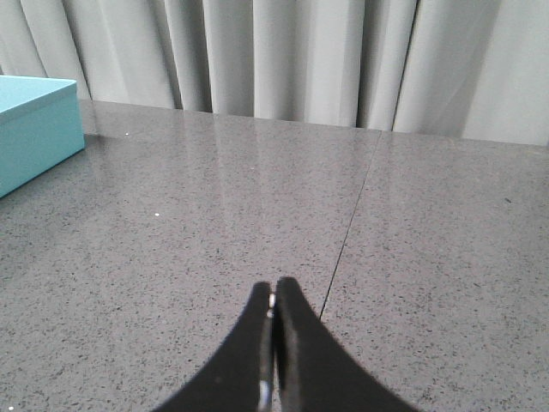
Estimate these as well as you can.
the point at (456, 65) depth value: 66 centimetres
camera range to the point at (114, 282): 39 centimetres
Euclidean the point at (486, 42)–the point at (12, 83): 72 centimetres
the point at (262, 35) distance from lens: 69 centimetres
camera depth of the point at (120, 226): 47 centimetres
